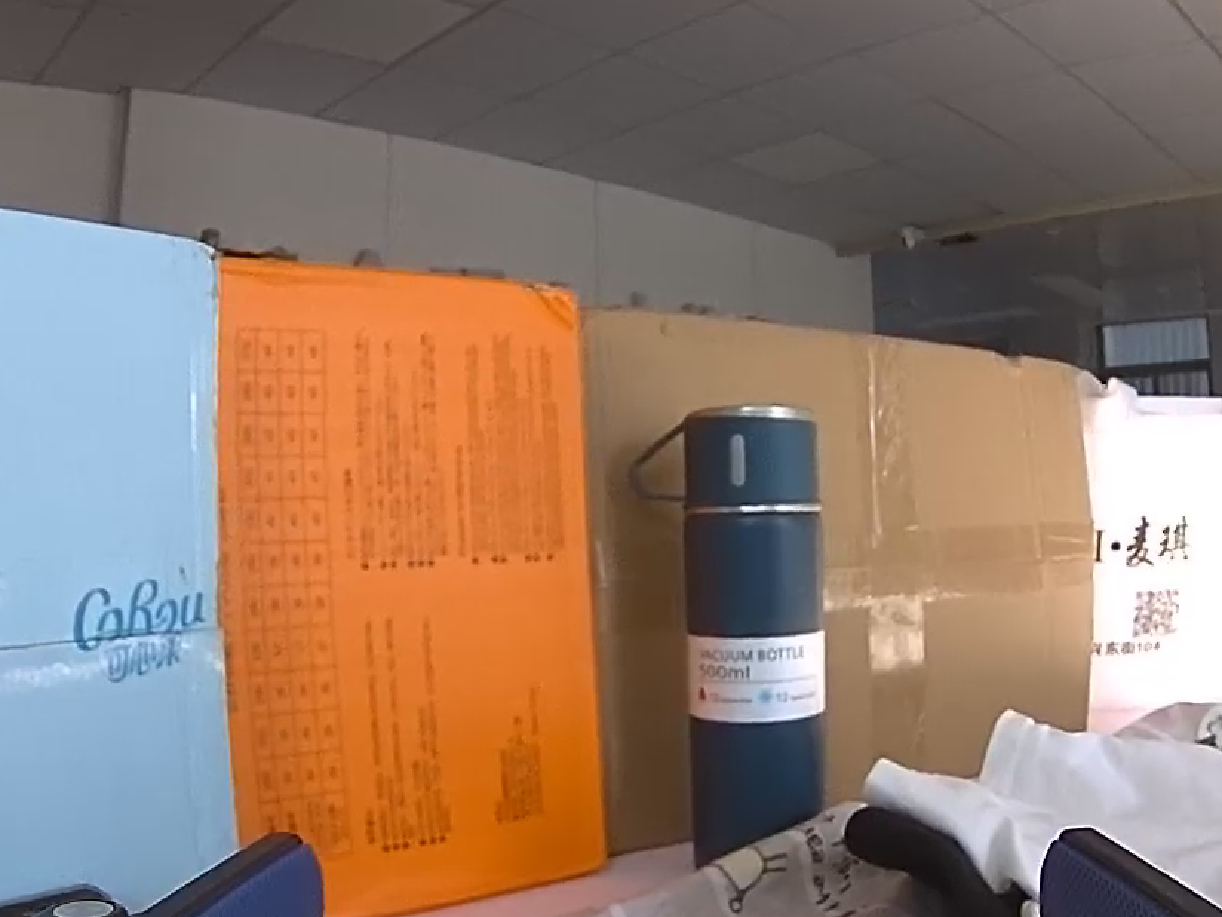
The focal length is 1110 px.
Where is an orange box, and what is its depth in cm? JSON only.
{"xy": [404, 531], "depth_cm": 47.0}
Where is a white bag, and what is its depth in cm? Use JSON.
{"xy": [1170, 465], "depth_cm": 83.9}
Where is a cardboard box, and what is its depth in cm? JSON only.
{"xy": [957, 505], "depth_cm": 68.3}
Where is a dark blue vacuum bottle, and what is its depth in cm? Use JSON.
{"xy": [751, 465], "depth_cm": 49.7}
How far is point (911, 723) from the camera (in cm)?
66.5
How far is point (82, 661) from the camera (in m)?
0.32
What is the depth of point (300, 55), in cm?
351.3
